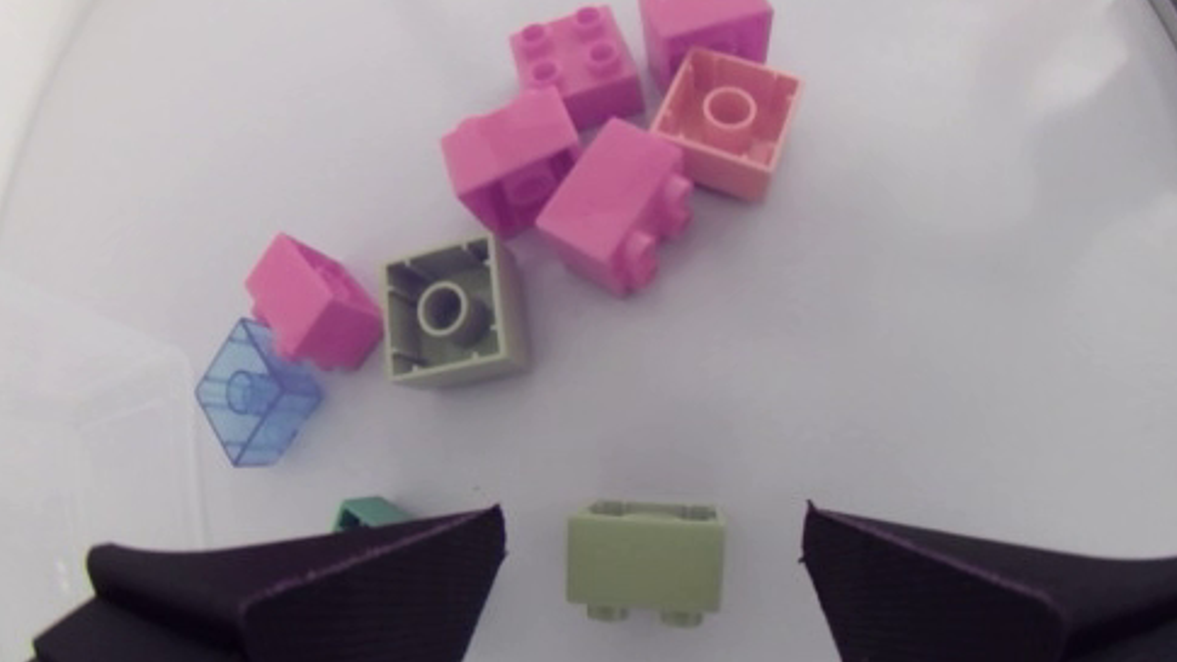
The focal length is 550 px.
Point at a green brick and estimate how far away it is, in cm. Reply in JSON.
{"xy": [644, 549], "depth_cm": 10.5}
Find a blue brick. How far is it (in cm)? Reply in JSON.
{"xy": [256, 391], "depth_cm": 12.7}
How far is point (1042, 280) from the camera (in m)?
0.134
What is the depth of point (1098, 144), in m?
0.138
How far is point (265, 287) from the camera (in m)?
0.119
